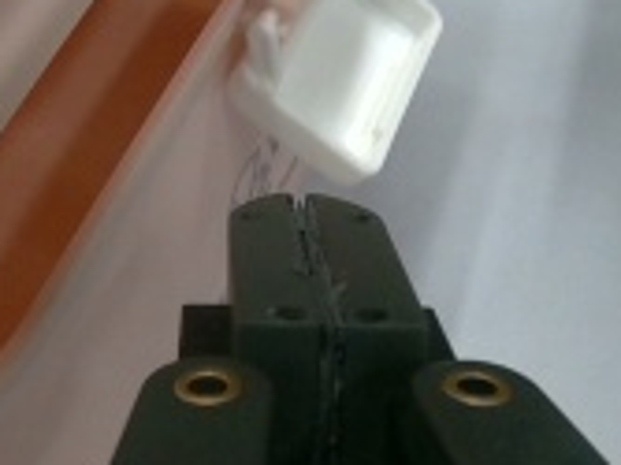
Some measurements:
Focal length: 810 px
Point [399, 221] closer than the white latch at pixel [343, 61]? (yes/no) No.
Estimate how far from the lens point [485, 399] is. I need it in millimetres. 76 mm.
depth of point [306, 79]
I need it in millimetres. 149 mm.
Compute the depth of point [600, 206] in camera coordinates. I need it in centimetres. 27.4 cm.
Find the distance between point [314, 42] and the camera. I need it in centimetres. 15.4 cm.
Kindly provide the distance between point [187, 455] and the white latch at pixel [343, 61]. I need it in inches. 4.2 in.
